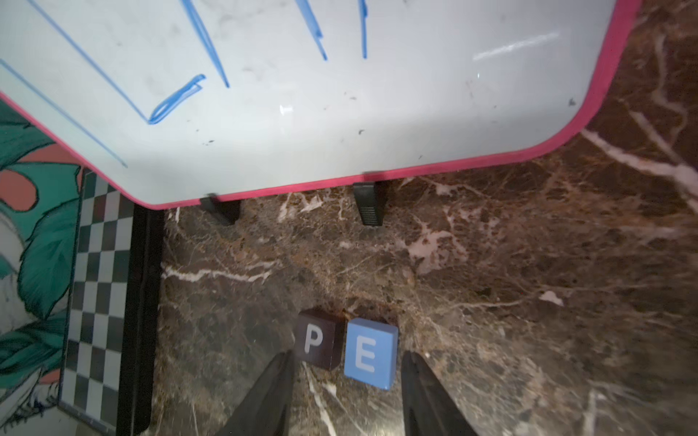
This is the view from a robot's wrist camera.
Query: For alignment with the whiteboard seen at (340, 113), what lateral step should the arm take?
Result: Close to 0.3 cm to the left.
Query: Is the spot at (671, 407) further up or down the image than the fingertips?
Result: The spot at (671, 407) is further down in the image.
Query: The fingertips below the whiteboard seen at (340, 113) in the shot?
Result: Yes.
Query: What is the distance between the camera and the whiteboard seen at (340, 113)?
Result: Around 12.4 cm.
